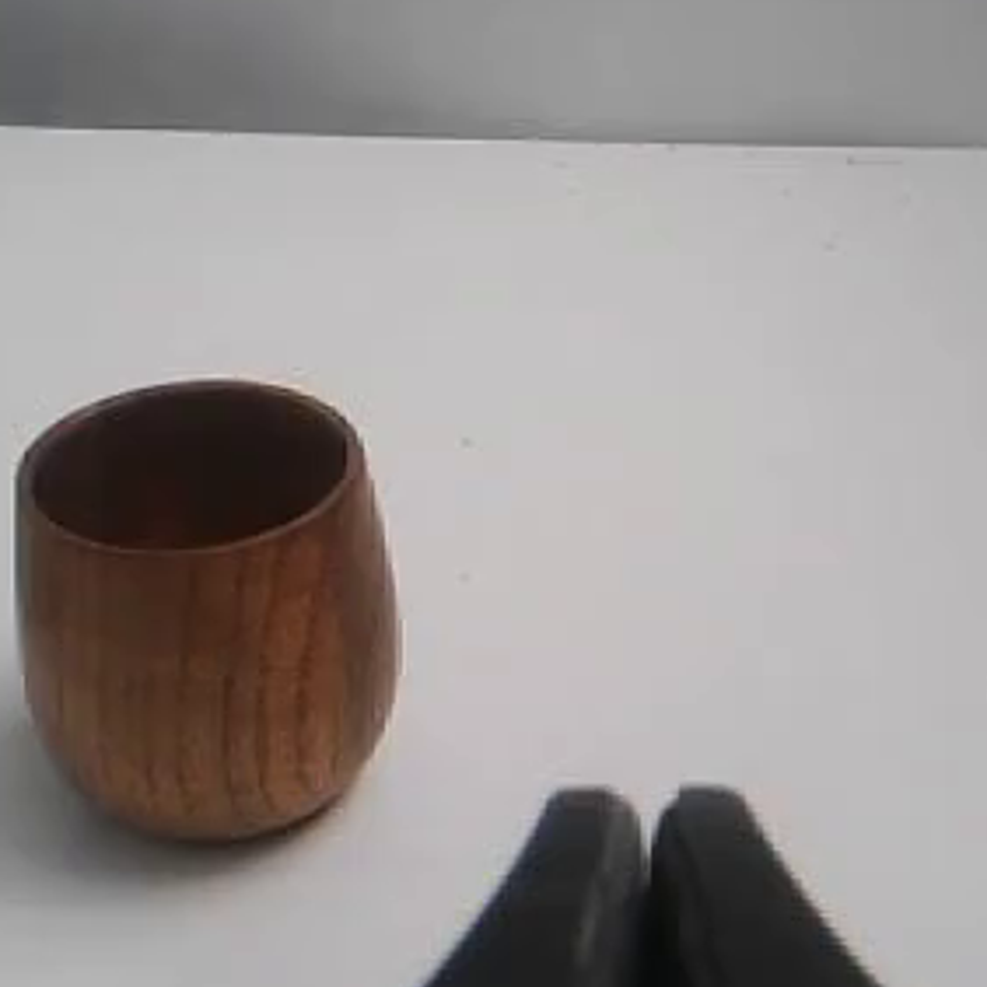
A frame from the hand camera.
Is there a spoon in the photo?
No, there is no spoon in view.
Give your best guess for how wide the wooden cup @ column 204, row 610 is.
0.071 m
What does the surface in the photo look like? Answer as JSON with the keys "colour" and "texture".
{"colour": "white", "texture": "smooth"}
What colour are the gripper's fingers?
Black
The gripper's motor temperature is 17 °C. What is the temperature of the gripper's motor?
17 °C
